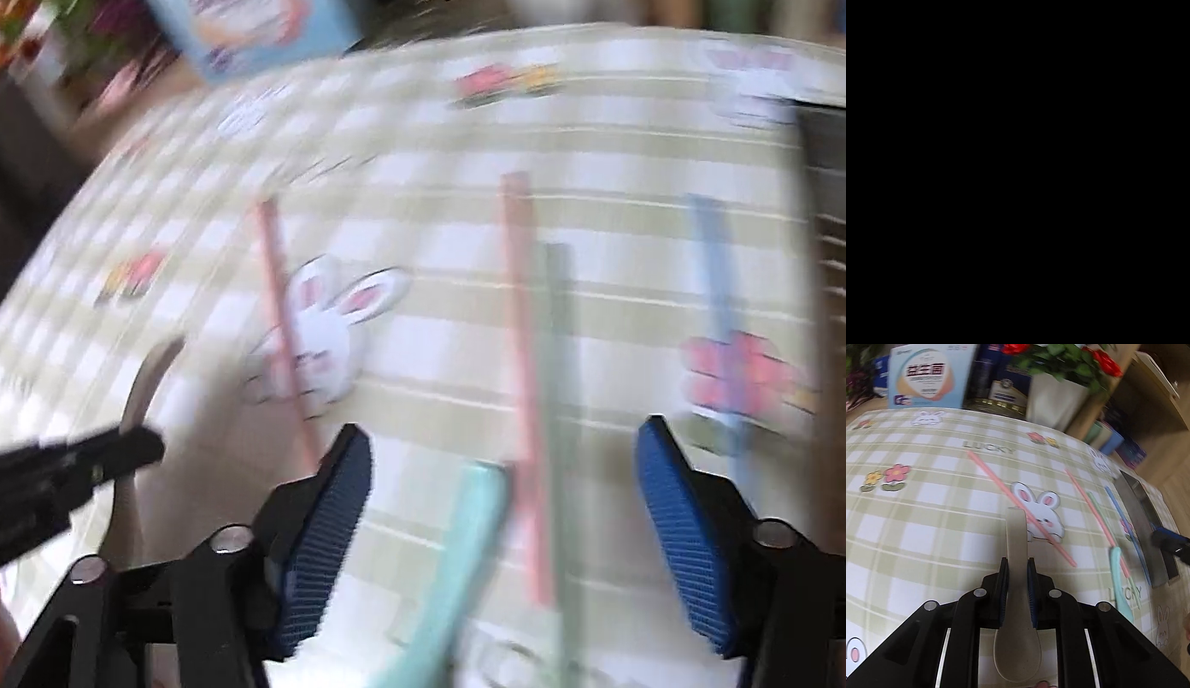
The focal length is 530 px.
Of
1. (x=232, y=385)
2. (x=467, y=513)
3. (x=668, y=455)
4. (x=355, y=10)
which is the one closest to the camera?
(x=668, y=455)

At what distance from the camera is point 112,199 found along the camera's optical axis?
49.3cm

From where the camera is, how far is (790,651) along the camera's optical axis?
0.152 ft

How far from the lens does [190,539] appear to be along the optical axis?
0.234 m

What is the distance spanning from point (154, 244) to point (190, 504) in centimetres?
24.2

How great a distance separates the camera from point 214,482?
246mm

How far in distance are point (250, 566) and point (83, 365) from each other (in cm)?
35.8

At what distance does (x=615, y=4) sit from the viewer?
337mm

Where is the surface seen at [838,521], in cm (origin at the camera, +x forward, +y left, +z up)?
(13.9, -14.5, -6.8)

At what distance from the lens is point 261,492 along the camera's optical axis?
23.3cm

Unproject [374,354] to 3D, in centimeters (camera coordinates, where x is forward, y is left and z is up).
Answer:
(25.3, 2.3, -0.5)

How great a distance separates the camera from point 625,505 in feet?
0.577

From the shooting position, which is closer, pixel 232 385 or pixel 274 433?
pixel 274 433

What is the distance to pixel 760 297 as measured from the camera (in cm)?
19.5

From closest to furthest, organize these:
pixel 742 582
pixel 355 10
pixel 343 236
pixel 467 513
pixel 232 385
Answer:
1. pixel 742 582
2. pixel 467 513
3. pixel 232 385
4. pixel 343 236
5. pixel 355 10

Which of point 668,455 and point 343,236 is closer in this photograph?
point 668,455

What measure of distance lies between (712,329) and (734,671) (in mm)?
138

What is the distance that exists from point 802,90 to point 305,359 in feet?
1.140

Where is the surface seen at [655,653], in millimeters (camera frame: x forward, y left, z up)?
(144, -73, -107)

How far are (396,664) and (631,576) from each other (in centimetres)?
9.2

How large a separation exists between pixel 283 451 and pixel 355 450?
0.143m

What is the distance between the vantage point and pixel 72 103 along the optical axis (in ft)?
3.215

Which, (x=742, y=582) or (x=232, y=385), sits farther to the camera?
(x=232, y=385)
